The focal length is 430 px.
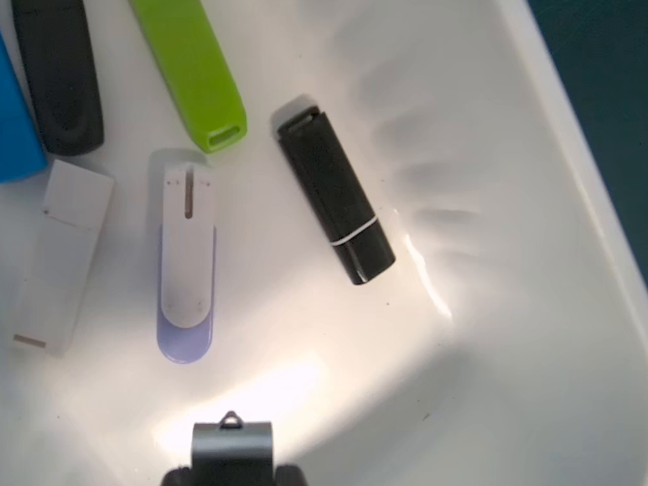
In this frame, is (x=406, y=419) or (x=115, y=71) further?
(x=406, y=419)

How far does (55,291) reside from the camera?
5.00 inches

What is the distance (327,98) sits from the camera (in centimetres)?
14.5

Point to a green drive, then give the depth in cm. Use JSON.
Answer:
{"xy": [179, 43], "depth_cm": 11.9}

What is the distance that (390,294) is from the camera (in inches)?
6.60

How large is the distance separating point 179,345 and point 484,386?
0.356ft

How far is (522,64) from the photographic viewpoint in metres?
0.10

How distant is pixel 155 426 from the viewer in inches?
5.83

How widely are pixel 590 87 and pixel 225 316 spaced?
0.518 feet

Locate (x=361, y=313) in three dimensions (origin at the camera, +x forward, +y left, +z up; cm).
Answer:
(16.6, -1.2, -2.4)

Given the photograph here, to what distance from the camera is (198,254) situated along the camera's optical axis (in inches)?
5.46

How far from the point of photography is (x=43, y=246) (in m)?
0.12

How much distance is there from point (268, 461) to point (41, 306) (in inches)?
3.65

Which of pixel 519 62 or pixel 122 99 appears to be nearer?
pixel 519 62

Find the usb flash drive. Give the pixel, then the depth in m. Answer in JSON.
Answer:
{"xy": [230, 443], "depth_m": 0.082}

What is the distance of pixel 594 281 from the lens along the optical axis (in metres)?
0.12

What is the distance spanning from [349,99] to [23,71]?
103 mm

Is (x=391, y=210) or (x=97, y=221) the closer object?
(x=97, y=221)

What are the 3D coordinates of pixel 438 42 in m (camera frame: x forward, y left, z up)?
(0.109, -0.027, 0.045)
